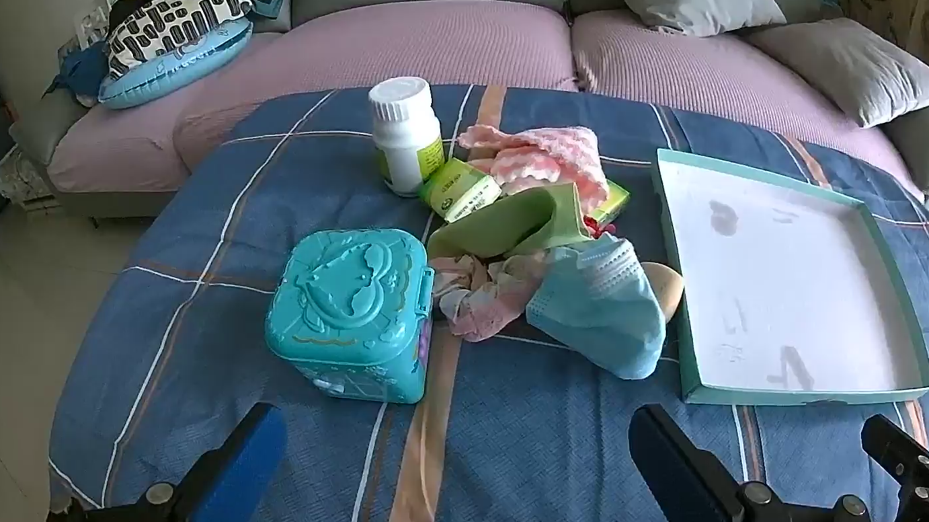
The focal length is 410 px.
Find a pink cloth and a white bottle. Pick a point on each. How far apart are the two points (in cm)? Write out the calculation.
Pink cloth: at (535, 156), depth ≈ 30.1 cm
White bottle: at (407, 133), depth ≈ 30.8 cm
Gap across the image ≈ 10.4 cm
Depth gap = 30.8 - 30.1 = 0.7 cm
Total distance = √(gap across the image² + depth gap²) = √(10.4² + 0.7²) = 10.4 cm
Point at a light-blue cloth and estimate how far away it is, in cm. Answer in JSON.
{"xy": [594, 302], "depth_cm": 18.8}
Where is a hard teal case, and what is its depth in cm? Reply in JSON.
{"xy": [348, 317], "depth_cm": 18.5}
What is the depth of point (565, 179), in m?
0.296
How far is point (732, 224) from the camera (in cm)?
30.2
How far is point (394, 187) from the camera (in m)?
0.356
